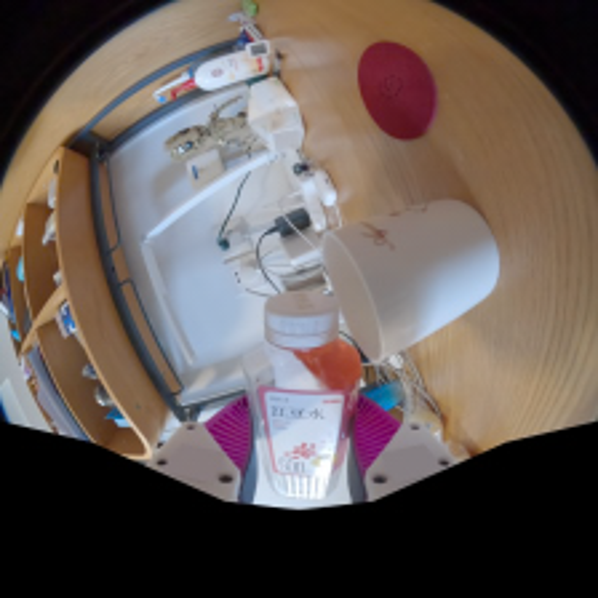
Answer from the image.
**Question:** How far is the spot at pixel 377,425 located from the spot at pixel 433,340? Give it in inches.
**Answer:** 5.6 inches

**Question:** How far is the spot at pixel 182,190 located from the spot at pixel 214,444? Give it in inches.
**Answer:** 23.0 inches

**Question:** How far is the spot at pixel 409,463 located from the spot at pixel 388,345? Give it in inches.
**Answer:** 2.1 inches

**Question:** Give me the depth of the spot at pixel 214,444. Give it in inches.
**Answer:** 3.3 inches

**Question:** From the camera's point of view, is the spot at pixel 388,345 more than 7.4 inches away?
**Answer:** no

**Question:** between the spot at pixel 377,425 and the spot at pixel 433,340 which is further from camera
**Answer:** the spot at pixel 433,340

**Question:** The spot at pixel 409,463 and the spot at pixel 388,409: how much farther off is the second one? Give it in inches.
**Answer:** 10.3 inches

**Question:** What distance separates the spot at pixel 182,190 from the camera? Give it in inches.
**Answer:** 19.2 inches

